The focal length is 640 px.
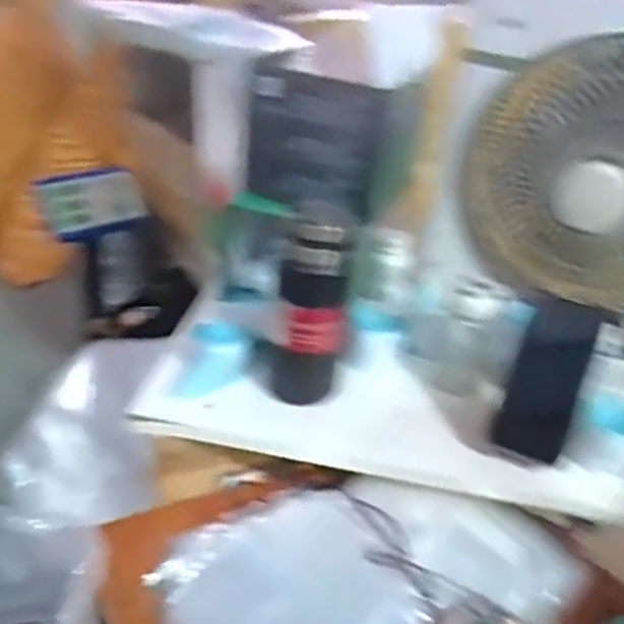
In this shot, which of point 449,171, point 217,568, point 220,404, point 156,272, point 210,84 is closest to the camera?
point 217,568

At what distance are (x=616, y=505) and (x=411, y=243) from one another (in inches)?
15.06

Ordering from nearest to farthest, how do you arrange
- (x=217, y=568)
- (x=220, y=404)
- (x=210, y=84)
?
1. (x=217, y=568)
2. (x=220, y=404)
3. (x=210, y=84)

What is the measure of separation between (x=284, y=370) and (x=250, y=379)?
4.0 cm

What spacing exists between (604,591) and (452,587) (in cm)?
18.2

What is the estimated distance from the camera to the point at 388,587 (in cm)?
58.0

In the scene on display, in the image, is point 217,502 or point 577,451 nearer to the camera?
point 577,451

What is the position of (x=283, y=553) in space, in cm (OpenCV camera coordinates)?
(-2.7, 22.6, 60.3)

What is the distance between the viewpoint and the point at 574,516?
2.091 ft

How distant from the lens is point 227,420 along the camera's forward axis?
0.706 m

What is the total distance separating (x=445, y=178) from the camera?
806 millimetres

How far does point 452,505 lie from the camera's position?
2.145 feet

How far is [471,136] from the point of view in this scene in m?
0.784

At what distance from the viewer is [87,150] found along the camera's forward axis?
212.1 cm

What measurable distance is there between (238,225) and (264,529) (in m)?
0.353

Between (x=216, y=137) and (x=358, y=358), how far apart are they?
87.0 centimetres

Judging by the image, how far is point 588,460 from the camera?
0.638 m

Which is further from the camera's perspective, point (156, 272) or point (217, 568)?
point (156, 272)

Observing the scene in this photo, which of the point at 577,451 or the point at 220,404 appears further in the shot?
the point at 220,404

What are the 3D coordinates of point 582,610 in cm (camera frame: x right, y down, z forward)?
(27.2, 29.9, 64.6)

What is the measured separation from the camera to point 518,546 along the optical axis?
24.51 inches

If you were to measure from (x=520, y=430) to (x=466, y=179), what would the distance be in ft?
1.078

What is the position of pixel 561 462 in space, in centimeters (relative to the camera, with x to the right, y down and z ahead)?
(24.7, 14.9, 63.7)
